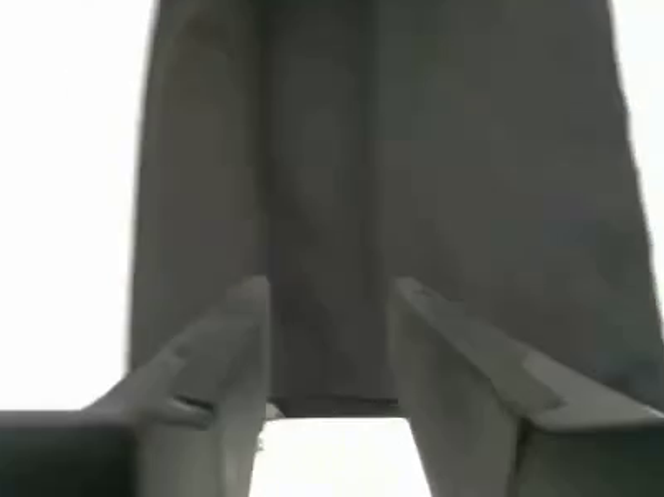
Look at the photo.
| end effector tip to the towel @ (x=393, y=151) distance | 5 in. |
